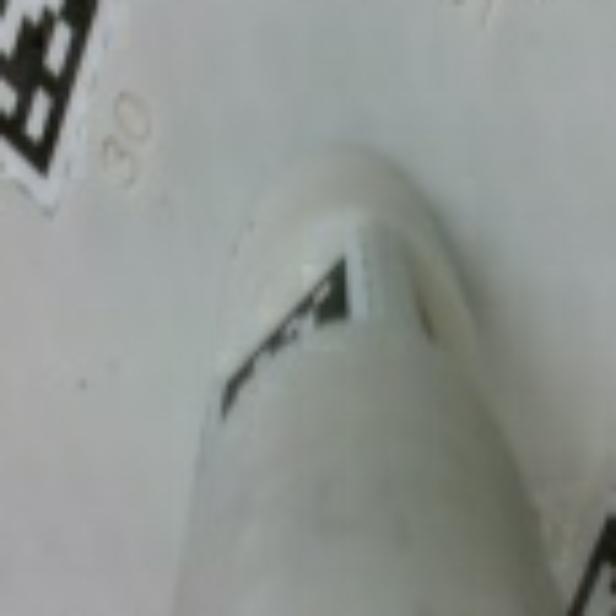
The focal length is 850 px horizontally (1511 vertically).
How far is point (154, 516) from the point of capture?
0.158 metres

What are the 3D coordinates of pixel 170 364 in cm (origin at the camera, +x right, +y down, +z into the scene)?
(-2.5, 0.6, 15.4)

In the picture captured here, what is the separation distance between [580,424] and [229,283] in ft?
0.220

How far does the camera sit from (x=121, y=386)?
15.4 centimetres

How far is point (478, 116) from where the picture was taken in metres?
0.148

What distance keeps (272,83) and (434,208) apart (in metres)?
0.031

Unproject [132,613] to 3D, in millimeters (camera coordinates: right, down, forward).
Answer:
(-33, 32, 161)

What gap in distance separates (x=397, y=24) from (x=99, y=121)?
5.2 centimetres

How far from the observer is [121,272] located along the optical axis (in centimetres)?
15.0

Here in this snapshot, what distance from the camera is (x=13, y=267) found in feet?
0.490

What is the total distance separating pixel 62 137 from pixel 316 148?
0.143 ft

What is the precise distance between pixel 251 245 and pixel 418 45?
3.5 centimetres

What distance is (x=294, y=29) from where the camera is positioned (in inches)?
5.69

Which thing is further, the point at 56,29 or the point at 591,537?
the point at 591,537

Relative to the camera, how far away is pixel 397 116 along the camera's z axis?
0.148 meters

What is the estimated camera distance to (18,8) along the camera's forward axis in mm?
142

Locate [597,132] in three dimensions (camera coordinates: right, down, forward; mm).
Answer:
(51, -17, 149)

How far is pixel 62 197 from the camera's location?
0.484 ft
